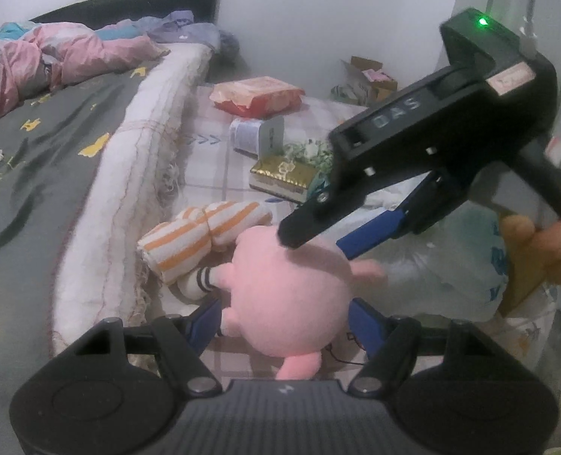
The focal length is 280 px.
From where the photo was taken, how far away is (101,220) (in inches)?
7.07

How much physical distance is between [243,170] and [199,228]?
0.164 m

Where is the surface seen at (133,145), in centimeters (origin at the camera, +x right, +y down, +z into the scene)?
(-15.6, -8.8, 25.7)

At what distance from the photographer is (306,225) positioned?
12.8 cm

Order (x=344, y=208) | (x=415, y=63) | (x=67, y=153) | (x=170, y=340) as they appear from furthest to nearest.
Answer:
1. (x=415, y=63)
2. (x=67, y=153)
3. (x=344, y=208)
4. (x=170, y=340)

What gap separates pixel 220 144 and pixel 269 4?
1630 millimetres

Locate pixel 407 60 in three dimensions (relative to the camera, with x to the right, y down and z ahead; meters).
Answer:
(0.839, -1.128, 1.481)

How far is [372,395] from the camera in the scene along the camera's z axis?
2.13 inches

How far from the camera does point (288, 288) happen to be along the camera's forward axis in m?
0.146

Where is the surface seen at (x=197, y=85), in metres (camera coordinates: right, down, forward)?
(-0.204, -0.349, 0.598)

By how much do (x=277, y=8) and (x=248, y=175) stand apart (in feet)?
5.613

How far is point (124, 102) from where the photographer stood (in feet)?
1.218

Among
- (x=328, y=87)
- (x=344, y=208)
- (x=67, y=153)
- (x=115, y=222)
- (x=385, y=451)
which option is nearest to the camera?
(x=385, y=451)

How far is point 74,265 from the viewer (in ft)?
0.474

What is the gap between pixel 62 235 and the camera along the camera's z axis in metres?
0.155

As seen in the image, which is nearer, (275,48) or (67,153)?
(67,153)

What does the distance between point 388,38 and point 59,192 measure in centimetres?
217.1

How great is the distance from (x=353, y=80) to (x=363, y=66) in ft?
0.583

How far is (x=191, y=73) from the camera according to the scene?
0.591m

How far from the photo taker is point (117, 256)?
0.565 ft

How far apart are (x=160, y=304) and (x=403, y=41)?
2.061 metres

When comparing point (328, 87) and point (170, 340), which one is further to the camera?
point (328, 87)

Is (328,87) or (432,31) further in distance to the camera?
(328,87)
